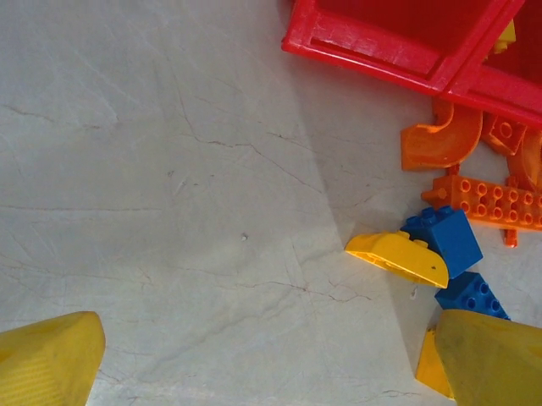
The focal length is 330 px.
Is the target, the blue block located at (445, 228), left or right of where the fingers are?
right

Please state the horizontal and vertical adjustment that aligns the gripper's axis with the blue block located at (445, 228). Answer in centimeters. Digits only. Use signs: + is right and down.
12.0, 4.0

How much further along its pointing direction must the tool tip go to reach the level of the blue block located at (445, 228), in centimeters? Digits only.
12.5

